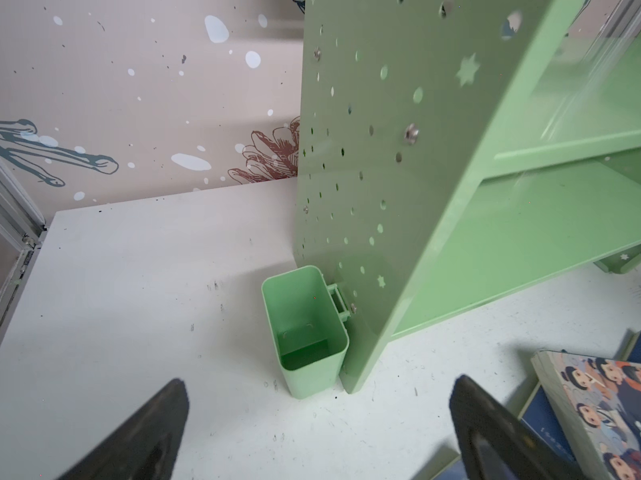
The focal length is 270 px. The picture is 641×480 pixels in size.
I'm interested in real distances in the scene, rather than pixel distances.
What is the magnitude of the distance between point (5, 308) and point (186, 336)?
0.946ft

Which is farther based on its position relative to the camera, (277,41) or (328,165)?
(277,41)

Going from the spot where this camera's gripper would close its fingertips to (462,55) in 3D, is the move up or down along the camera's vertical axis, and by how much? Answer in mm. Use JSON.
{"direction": "up", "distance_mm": 112}

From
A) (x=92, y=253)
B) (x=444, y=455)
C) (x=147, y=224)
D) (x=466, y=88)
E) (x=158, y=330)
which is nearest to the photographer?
(x=466, y=88)

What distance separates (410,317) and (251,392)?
0.621 ft

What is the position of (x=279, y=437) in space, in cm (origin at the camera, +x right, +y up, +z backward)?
(-4.0, -18.4, -27.2)

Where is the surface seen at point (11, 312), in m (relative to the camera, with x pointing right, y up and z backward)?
(-0.434, -0.095, -0.376)

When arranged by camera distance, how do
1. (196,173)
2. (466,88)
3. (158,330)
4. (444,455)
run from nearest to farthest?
(466,88), (444,455), (158,330), (196,173)

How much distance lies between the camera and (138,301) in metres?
0.35

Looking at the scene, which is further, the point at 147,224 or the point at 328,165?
the point at 147,224

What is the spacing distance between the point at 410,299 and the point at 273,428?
0.676 ft

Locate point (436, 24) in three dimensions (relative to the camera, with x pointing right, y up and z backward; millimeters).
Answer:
(45, 79, -105)

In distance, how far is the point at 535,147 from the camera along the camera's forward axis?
0.384 ft

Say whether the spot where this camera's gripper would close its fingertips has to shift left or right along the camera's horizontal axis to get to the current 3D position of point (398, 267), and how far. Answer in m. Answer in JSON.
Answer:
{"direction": "right", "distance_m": 0.048}

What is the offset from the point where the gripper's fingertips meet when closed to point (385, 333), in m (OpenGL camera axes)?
(0.049, -0.014, -0.103)

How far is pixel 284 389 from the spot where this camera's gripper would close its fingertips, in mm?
234

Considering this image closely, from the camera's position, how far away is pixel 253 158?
53.1 cm

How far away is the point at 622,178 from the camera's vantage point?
16.42 inches

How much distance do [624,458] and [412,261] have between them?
0.991ft

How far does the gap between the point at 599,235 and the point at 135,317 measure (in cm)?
57.0

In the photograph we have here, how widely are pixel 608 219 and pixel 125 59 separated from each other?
66.9 cm

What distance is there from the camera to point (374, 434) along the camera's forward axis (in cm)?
28.1

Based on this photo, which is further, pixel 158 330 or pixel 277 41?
pixel 277 41

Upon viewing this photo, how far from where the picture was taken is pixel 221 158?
50.7 centimetres

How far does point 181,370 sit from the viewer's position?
30.4 cm

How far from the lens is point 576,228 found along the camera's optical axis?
1.073ft

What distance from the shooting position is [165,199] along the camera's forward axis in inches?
19.23
